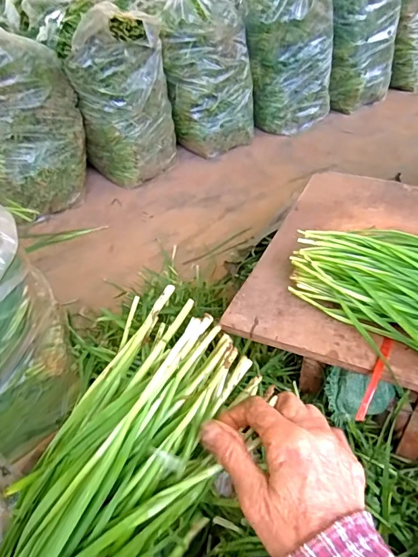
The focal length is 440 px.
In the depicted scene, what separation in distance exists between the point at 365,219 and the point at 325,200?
0.08m

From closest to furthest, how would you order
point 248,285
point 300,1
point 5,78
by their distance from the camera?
point 248,285, point 5,78, point 300,1

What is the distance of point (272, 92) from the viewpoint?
1586 mm

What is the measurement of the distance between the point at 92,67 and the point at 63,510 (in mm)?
1230

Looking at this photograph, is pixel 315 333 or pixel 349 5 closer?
pixel 315 333

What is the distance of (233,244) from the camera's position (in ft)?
4.10

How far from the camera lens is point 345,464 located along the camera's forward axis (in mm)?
281

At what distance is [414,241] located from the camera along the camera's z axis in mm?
534

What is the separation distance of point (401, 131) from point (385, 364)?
1.48 meters

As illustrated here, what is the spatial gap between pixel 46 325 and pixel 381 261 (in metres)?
0.51

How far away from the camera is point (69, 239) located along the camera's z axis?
4.365ft

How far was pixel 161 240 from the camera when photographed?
1.28 metres

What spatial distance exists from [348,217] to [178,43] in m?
0.98

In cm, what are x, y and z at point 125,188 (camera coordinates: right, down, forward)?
(-28.3, -30.5, 150.6)

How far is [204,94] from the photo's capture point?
1478 mm

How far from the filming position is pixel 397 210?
69.9 cm

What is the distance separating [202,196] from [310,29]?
0.70m

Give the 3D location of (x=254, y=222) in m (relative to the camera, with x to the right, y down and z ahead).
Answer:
(0.139, -0.169, 1.321)

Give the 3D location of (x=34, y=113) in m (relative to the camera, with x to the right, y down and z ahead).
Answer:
(-0.488, -0.465, 1.257)

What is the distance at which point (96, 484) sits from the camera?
0.999 feet

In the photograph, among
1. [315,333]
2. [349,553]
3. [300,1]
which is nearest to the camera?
[349,553]

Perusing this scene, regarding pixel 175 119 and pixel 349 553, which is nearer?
pixel 349 553

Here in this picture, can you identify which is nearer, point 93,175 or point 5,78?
point 5,78
